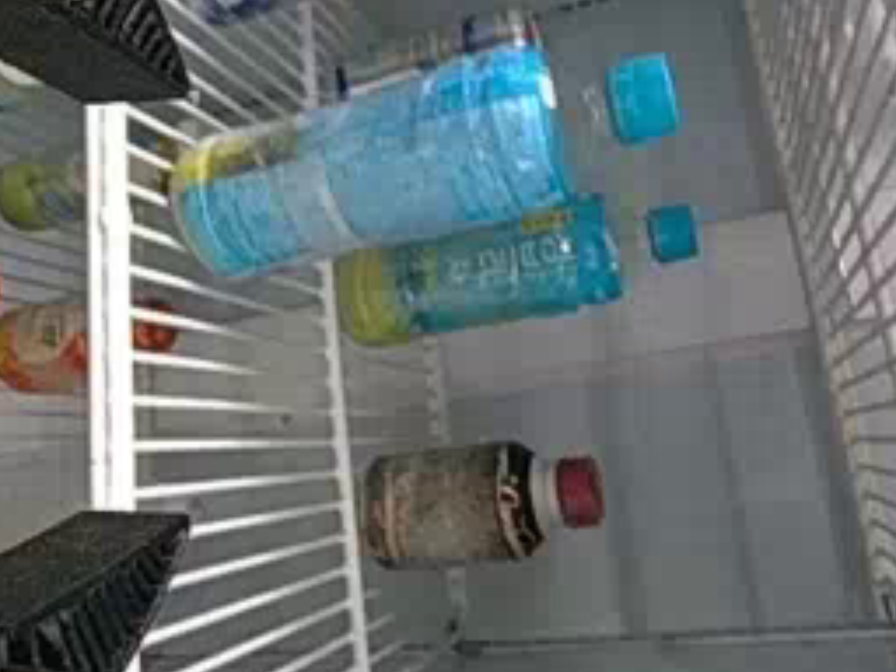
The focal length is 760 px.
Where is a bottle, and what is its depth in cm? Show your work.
Position in the image: (460, 505)
Edges: (363, 516), (600, 491)
Size in the image = √((600 − 363)² + (516 − 491)²) = 238 px
Physical size ≈ 12.9 cm
Distance = focal length × physical size / size in the image = 760 × 12.9 / 238 = 41.2 cm
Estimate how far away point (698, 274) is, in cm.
54.4
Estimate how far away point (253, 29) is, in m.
0.438
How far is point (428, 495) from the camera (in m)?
0.409
